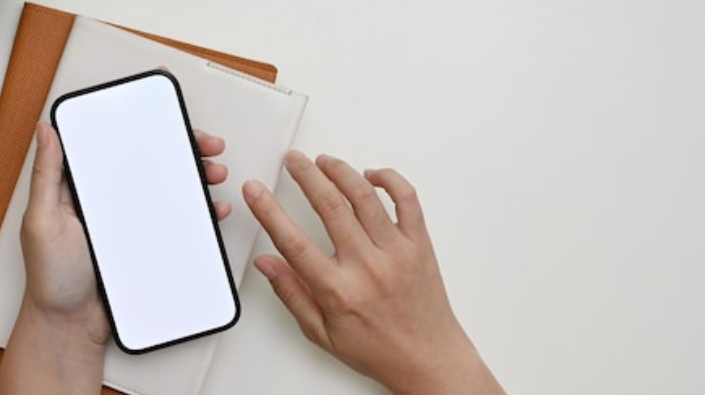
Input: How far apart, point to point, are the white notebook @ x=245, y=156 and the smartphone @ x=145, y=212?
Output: 6.4cm
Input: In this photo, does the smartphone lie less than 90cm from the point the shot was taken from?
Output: yes
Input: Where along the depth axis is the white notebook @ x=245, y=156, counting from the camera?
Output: 57.1cm
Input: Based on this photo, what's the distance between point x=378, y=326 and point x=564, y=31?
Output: 20.5cm
